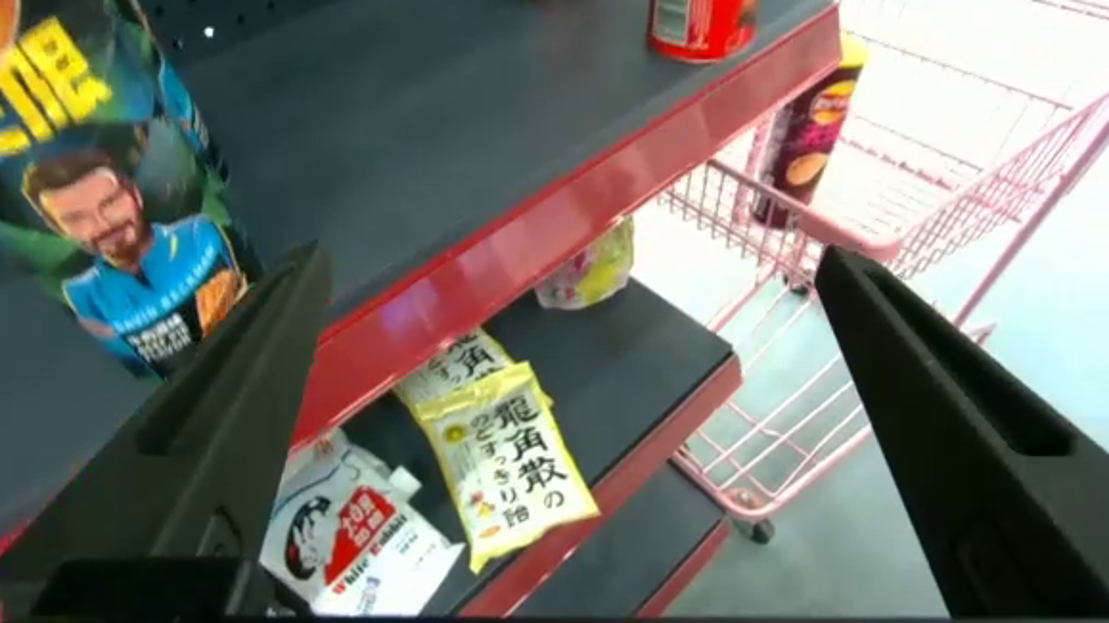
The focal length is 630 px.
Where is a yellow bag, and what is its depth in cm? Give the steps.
Position in the image: (518, 485)
Opposite edges: (451, 488), (560, 437)
Apparent span = √((560 − 451)² + (488 − 437)²) = 120 px
Physical span ≈ 12.3 cm
Depth = focal length × physical span ÷ apparent span = 630 × 12.3 ÷ 120 = 64.6 cm
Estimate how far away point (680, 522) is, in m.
1.004
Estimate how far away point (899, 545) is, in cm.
109.4
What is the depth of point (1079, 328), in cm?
136.6
